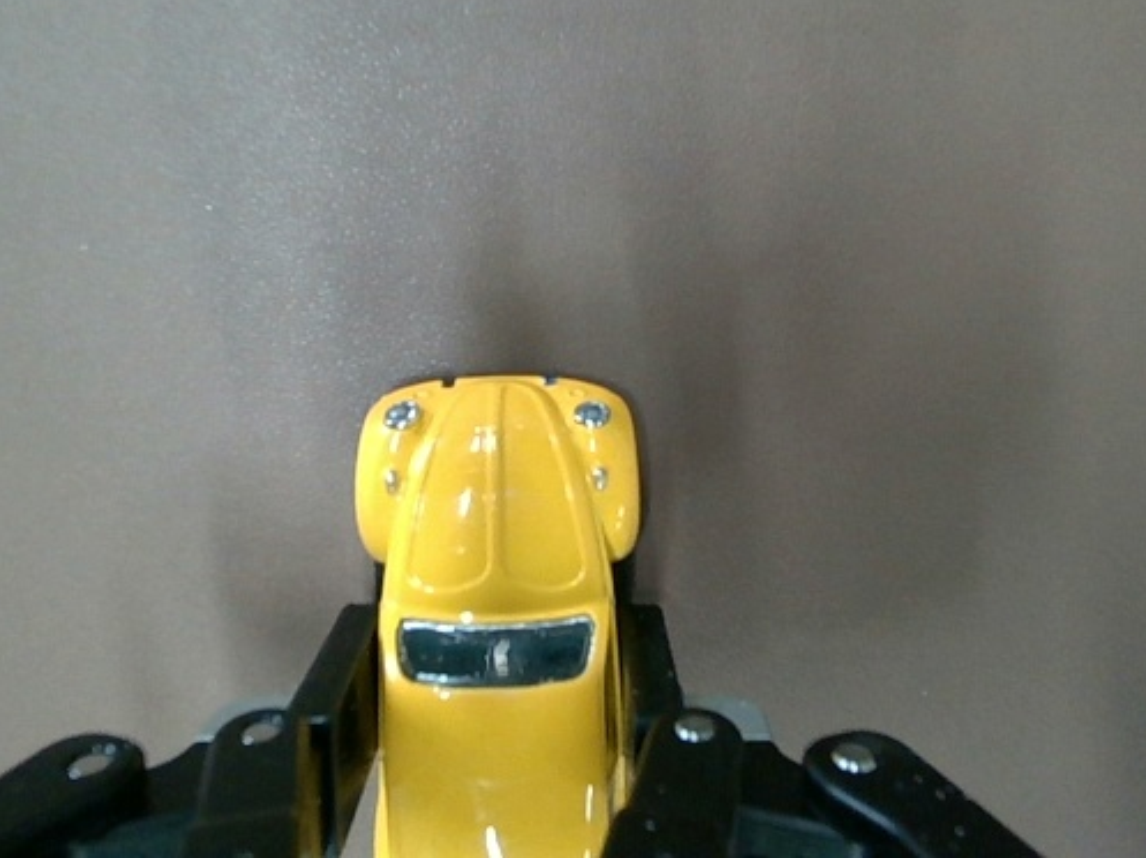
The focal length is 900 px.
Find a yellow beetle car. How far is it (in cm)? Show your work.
Position in the image: (494, 483)
Endpoints: (379, 616), (614, 616)
Size in pixels = 614 − 379 = 235 px
Actual size ≈ 3.5 cm
Depth = focal length × actual size ÷ size in pixels = 900 × 3.5 ÷ 235 = 13.4 cm
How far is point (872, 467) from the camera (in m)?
0.162
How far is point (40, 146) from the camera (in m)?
0.156
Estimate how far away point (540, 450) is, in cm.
13.7
